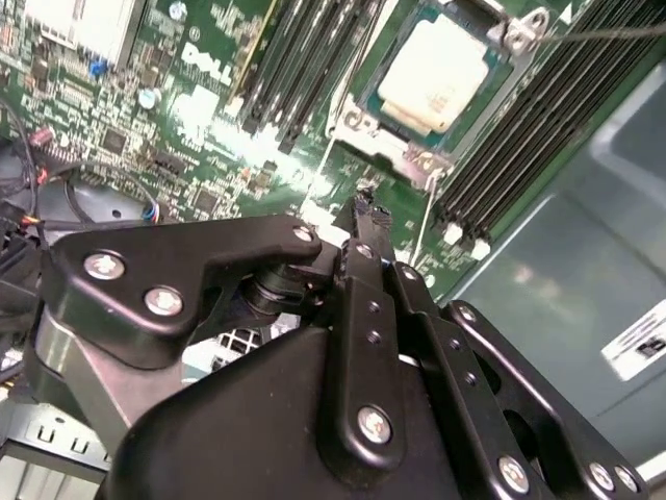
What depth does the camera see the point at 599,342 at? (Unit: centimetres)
The point at 599,342 lies at roughly 16.2 cm from the camera.

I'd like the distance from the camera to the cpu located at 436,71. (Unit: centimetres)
The estimated depth of the cpu located at 436,71 from the camera is 19.6 cm.

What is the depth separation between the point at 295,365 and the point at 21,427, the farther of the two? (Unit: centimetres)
The camera's distance to the point at 21,427 is greater than its distance to the point at 295,365 by 15.3 cm.

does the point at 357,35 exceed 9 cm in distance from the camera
yes

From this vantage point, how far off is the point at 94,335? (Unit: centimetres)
The estimated depth of the point at 94,335 from the camera is 6.6 cm.

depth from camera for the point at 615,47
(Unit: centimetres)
The range from the camera to the point at 615,47 is 19.4 cm.

